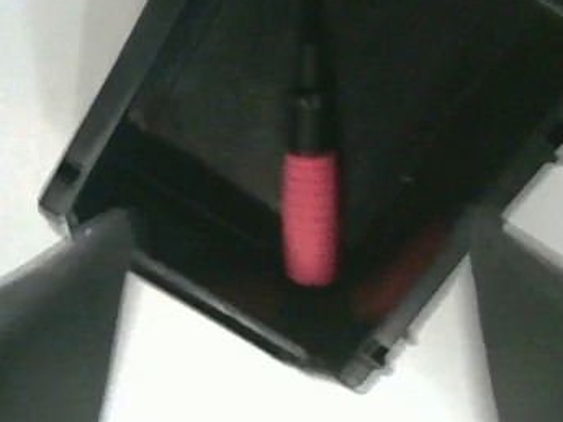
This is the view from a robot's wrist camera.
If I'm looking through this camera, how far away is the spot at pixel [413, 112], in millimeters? Close to 271 millimeters.
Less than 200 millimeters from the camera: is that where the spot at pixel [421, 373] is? Nope.
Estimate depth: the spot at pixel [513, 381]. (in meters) Somewhere near 0.119 meters.
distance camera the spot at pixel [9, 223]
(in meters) Looks like 0.321 meters.
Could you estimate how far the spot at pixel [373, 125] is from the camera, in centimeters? Roughly 27.5 centimeters from the viewpoint.
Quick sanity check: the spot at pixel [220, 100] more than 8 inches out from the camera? Yep.
